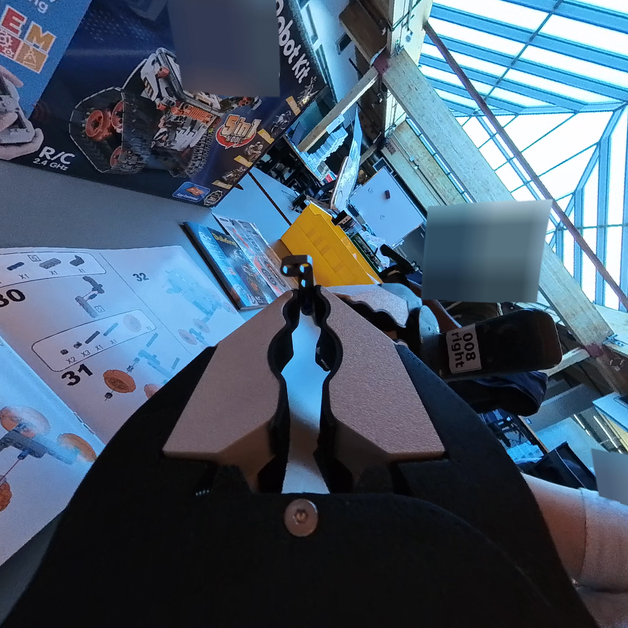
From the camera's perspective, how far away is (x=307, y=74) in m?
0.322

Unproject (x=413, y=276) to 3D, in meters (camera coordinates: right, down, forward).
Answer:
(0.530, -0.198, 1.538)

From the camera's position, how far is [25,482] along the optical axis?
0.323 ft

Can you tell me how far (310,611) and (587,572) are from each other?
0.464m

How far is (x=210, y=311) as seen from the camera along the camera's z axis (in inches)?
10.65

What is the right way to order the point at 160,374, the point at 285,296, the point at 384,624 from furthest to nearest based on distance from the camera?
the point at 160,374 → the point at 285,296 → the point at 384,624

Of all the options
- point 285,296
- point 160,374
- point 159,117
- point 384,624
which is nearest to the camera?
point 384,624

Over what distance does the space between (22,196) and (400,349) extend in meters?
0.255

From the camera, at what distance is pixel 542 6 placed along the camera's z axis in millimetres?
4355

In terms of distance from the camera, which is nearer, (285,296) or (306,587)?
(306,587)

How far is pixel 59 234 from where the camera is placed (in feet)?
0.629

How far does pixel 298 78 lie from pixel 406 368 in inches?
14.17

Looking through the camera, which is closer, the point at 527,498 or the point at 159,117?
the point at 527,498

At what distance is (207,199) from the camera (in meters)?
0.400

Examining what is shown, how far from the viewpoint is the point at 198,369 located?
0.086m

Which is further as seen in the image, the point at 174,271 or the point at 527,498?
the point at 174,271

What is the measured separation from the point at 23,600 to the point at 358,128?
165.2 centimetres

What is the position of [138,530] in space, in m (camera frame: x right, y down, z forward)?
(-0.030, 0.037, 0.048)

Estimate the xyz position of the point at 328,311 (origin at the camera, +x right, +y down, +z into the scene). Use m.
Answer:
(0.006, -0.001, 0.114)

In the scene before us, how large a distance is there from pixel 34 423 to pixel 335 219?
4.628ft

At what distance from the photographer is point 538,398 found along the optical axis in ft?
3.699

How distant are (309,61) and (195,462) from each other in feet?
1.270

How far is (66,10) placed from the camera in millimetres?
152
